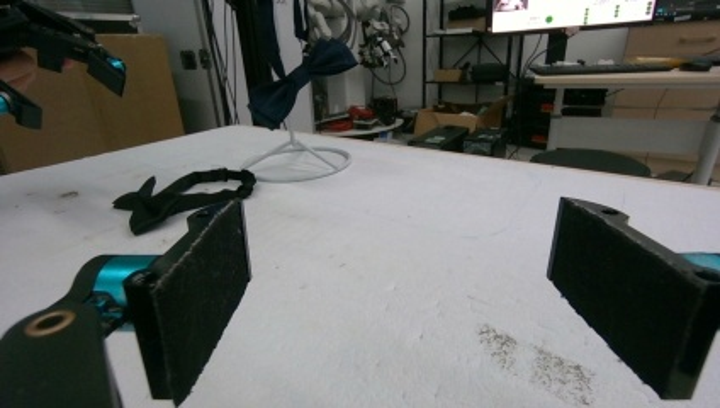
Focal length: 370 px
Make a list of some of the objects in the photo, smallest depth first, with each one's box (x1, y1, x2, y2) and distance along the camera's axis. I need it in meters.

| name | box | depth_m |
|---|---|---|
| white desk | [0, 128, 720, 408] | 0.236 |
| black bow tie | [114, 168, 256, 235] | 0.325 |
| white wire stand | [243, 129, 352, 184] | 0.479 |
| dark green chair | [530, 148, 652, 177] | 1.112 |
| black keyboard | [530, 63, 672, 76] | 1.392 |
| white desk | [535, 68, 720, 185] | 1.520 |
| cardboard box | [414, 97, 513, 136] | 2.719 |
| cardboard box | [447, 17, 486, 32] | 2.822 |
| white desk | [319, 117, 402, 138] | 2.979 |
| cardboard box | [435, 70, 465, 82] | 3.017 |

